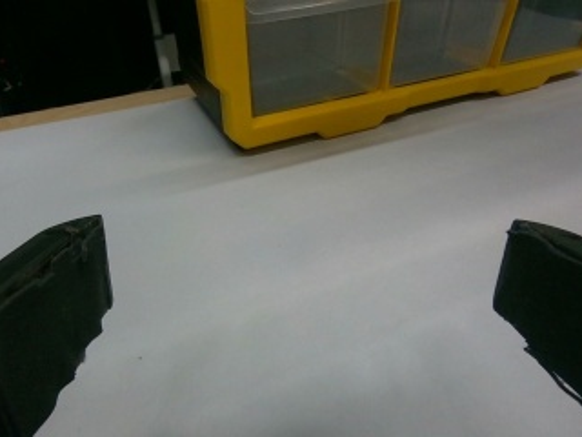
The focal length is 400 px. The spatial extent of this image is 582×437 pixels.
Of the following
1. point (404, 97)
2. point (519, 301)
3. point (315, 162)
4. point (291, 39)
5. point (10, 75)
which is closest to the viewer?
point (519, 301)

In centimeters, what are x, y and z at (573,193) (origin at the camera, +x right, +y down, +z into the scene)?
(17.7, -1.5, 25.8)

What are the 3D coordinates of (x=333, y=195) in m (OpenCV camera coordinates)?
(0.027, -0.015, 0.257)

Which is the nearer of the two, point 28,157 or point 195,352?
point 195,352

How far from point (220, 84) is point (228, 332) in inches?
6.27

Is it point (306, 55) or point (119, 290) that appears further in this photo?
point (306, 55)

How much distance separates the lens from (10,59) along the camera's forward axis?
1318 mm

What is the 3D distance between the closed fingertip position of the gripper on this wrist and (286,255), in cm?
10.0

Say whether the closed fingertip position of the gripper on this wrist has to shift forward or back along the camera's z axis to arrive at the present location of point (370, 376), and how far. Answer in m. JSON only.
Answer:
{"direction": "forward", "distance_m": 0.045}

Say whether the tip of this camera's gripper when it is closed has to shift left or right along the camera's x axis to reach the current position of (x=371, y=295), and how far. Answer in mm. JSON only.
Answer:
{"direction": "right", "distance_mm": 36}

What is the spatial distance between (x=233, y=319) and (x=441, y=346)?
3.56 inches

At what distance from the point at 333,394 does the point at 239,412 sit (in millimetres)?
37

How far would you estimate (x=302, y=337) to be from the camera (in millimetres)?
173

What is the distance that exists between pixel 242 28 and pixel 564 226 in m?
0.220

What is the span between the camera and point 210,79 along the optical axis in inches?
10.08

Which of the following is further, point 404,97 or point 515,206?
point 404,97

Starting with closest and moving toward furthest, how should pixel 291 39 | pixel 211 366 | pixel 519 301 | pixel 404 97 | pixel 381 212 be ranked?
pixel 519 301
pixel 211 366
pixel 381 212
pixel 291 39
pixel 404 97

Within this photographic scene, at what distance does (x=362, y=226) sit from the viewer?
0.763 ft

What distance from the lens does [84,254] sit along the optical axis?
0.074 metres

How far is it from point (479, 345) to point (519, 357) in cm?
1.5

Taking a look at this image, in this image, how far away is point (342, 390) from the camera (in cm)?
15.4

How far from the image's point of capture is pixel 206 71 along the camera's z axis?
0.835 ft

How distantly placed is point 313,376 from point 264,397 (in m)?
0.021

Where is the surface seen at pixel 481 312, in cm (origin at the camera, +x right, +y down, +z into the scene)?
(8.6, 4.3, 18.4)

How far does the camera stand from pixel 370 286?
19.6cm

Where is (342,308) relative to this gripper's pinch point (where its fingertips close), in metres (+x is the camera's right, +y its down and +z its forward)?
(0.022, 0.034, 0.072)

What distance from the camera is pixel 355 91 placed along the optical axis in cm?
31.7
